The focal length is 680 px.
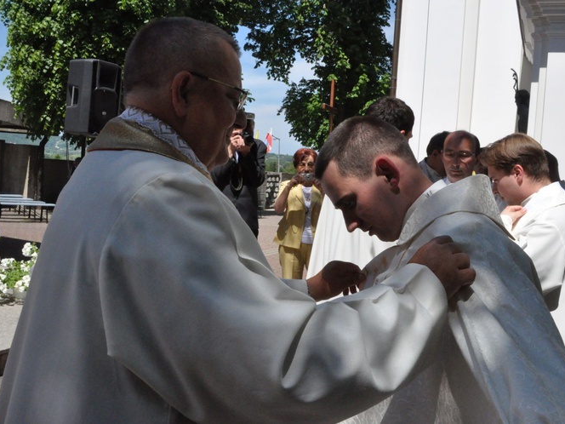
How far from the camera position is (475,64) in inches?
406

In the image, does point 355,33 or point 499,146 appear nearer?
point 499,146

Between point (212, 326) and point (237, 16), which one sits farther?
point (237, 16)

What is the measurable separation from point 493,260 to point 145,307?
83cm

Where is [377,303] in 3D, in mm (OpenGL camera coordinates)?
(196, -189, -1398)

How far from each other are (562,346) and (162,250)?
949 millimetres

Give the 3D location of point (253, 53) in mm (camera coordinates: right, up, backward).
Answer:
(-1334, 7429, -31689)

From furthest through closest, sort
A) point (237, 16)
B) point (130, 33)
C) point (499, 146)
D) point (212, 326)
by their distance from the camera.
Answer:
point (237, 16) → point (130, 33) → point (499, 146) → point (212, 326)

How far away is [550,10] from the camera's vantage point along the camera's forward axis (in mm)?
8410

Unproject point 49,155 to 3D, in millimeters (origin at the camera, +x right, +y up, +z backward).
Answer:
(-9557, 2324, -27809)

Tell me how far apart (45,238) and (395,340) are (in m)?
0.80

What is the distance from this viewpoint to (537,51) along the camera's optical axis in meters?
8.92

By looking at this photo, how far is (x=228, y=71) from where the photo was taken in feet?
5.31

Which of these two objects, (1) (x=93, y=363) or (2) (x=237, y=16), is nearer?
(1) (x=93, y=363)

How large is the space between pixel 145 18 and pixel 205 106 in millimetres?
20313

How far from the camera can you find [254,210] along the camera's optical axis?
6641 millimetres

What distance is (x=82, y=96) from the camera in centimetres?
893

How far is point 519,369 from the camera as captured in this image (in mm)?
1432

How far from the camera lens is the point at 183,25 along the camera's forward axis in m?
1.60

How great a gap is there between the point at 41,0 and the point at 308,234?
17.1 m

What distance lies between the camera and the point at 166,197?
1324 millimetres

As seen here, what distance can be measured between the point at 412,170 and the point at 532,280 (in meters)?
0.48

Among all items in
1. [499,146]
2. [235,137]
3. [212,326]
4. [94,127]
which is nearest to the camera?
[212,326]
